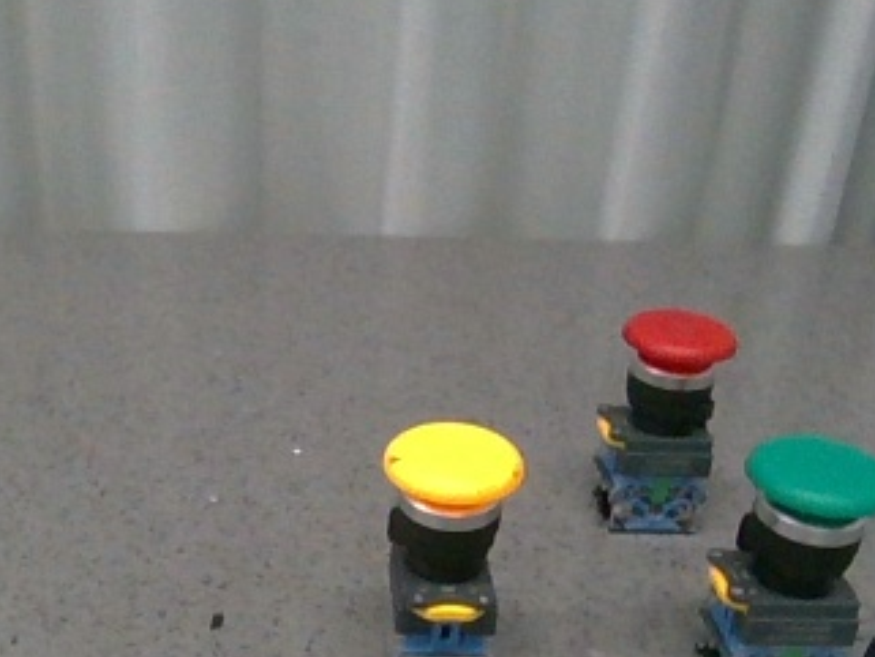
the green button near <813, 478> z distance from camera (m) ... 0.295
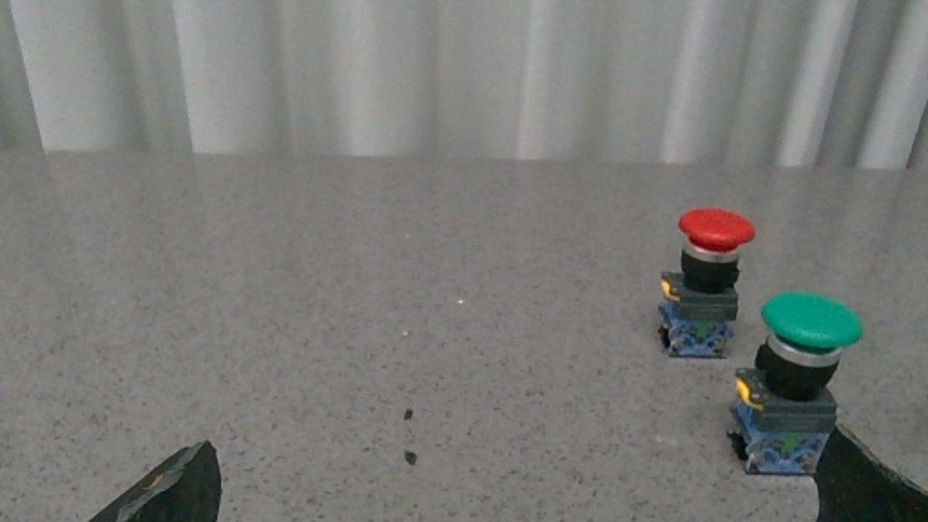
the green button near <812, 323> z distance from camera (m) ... 0.291
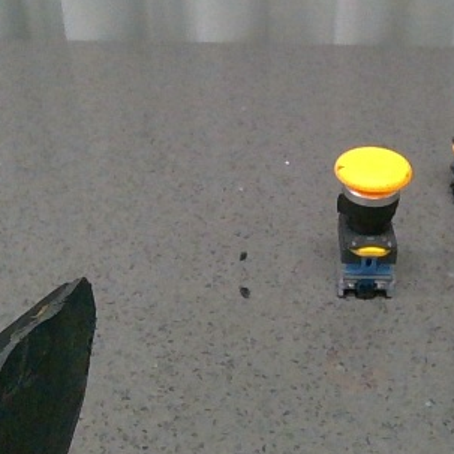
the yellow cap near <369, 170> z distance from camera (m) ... 0.295
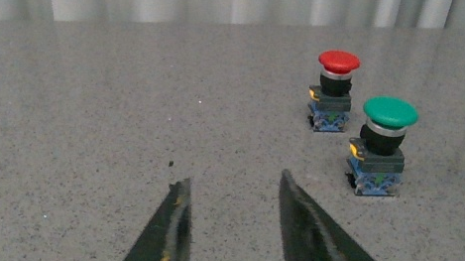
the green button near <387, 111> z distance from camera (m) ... 0.294
